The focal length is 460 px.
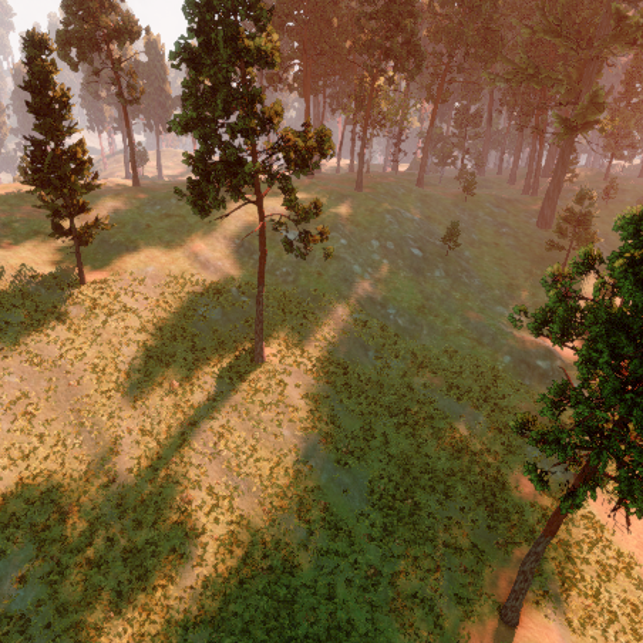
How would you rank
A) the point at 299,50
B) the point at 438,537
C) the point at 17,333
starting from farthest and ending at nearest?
the point at 299,50 → the point at 17,333 → the point at 438,537

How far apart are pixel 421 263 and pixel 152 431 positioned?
30.7 m

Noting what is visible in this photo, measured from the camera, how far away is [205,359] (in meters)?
31.6

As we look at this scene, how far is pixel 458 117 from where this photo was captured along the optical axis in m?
73.0

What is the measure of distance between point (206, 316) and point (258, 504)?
15.6 metres

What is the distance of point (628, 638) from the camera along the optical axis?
897 inches

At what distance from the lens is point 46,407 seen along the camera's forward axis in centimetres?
2611

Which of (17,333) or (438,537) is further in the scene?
(17,333)

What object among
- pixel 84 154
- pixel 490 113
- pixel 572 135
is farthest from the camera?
pixel 490 113

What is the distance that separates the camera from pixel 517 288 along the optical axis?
47.7m

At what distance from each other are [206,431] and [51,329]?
13.1m

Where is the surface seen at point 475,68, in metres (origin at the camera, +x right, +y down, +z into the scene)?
(21.94, -36.40, 70.39)

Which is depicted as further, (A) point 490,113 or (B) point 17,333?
(A) point 490,113

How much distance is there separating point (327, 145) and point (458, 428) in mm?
20474

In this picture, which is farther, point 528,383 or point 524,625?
point 528,383

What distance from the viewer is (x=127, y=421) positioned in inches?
1056

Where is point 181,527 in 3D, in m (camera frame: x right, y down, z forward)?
(-7.49, 10.96, 23.07)

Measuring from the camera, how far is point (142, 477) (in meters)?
24.8

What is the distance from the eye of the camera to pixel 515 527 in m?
26.8

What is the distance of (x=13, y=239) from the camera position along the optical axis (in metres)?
37.6

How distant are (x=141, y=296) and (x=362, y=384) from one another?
18521 millimetres

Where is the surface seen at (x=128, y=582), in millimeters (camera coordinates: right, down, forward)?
(-9407, 12727, 20758)

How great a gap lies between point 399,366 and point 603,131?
35861 mm
